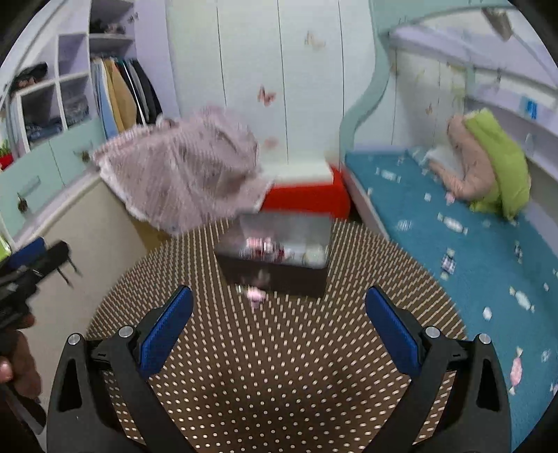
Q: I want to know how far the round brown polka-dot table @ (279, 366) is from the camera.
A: about 19.8 cm
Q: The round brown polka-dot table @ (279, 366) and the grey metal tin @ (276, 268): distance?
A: about 11.4 cm
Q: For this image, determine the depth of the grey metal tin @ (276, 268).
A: about 24.7 cm
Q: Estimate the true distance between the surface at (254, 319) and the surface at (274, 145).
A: about 138.6 cm
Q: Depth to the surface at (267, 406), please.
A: about 16.1 cm
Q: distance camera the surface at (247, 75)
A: about 113.8 cm
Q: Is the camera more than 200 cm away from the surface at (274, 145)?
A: no
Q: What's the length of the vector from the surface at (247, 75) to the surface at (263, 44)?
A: about 25.0 cm
